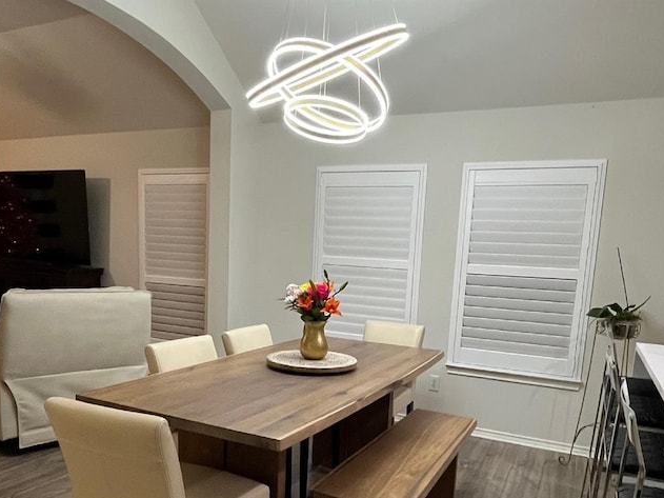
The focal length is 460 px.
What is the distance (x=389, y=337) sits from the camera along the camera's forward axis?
3325mm

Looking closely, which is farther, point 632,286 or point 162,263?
point 162,263

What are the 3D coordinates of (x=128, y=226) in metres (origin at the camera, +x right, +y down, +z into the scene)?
(-2.22, -0.24, 5.02)

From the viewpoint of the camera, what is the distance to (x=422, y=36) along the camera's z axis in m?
3.18

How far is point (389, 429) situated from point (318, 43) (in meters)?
2.04

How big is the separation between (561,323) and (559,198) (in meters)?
0.90

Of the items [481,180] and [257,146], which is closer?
[481,180]

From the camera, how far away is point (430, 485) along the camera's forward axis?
1.91 meters

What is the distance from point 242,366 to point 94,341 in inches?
52.9

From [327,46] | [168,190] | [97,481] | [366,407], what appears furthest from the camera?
[168,190]

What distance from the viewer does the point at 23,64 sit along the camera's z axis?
4516 mm

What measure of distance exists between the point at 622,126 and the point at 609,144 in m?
0.14

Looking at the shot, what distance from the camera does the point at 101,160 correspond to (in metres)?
5.15

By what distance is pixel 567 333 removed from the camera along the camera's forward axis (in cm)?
331

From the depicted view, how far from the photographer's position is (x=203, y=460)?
6.62ft

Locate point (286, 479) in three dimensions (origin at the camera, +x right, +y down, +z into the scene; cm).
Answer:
(-21, 105, 210)

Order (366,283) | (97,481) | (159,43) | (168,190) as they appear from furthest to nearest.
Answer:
(168,190) → (366,283) → (159,43) → (97,481)

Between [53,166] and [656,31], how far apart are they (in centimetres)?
593

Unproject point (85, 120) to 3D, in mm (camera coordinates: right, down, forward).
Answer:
(-2684, -1399, 5008)

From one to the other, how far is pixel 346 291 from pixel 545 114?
206 centimetres

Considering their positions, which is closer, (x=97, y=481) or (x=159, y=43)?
(x=97, y=481)

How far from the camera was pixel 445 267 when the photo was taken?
12.0 feet

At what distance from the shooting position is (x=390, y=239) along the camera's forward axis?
3825 millimetres
